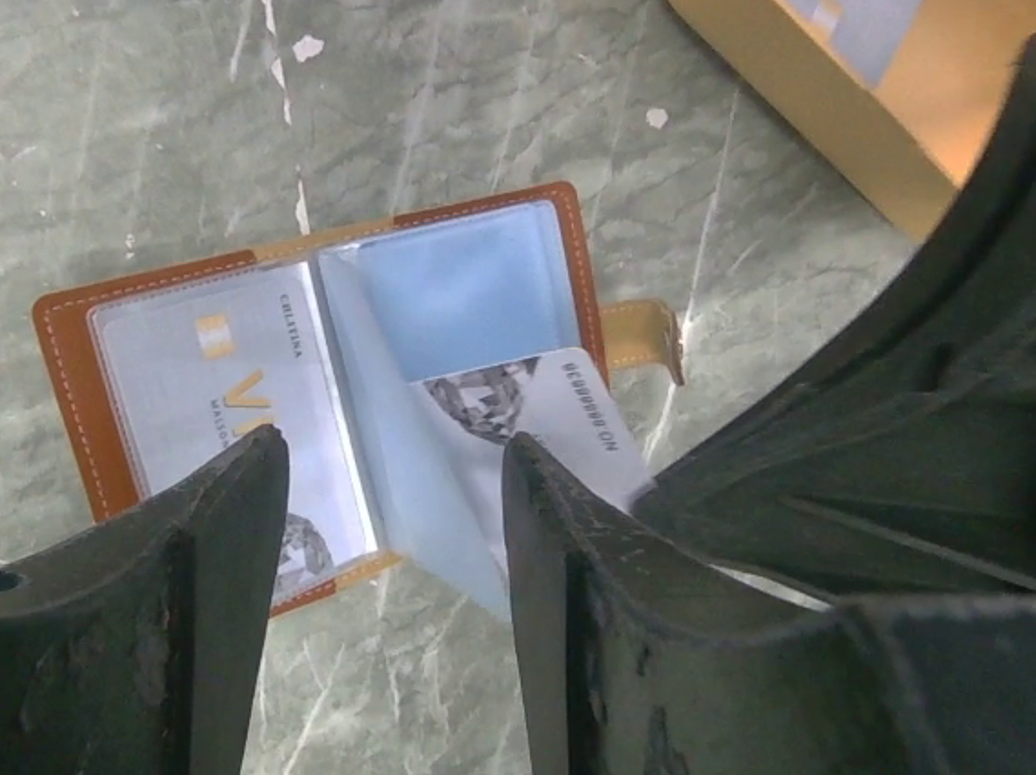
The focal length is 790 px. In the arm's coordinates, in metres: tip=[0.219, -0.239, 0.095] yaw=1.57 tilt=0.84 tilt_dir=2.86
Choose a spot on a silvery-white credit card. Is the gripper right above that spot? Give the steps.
Silvery-white credit card: pixel (215, 350)
Spot straight below the gripper: (324, 386)
Gap right in the picture ≈ -0.030 m
Gap up in the picture ≈ 0.011 m
Picture right, in the arm's axes = (cos(yaw), sin(yaw)) = (cos(1.57), sin(1.57)) = (0.001, 1.000)
Picture up, in the arm's axes = (-sin(yaw), cos(yaw)) = (-1.000, 0.001)
Move = gap right × picture right + gap up × picture up = -0.030 × (0.001, 1.000) + 0.011 × (-1.000, 0.001) = (-0.011, -0.030) m
Target = tip + move = (0.219, -0.239) + (-0.011, -0.030) = (0.208, -0.269) m
Distance to move = √((-0.011)² + (-0.030)²) = 0.032 m
Lined up (within 0.02 m)? 0.032 ≥ 0.02, so no
